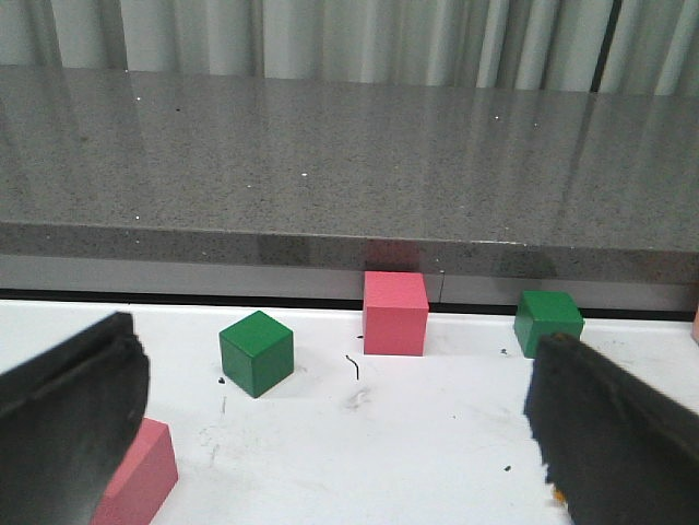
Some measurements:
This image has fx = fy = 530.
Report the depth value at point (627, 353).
54.9cm
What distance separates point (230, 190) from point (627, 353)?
46.3cm
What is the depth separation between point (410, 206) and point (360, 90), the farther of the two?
43.7cm
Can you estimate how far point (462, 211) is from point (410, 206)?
5.9cm
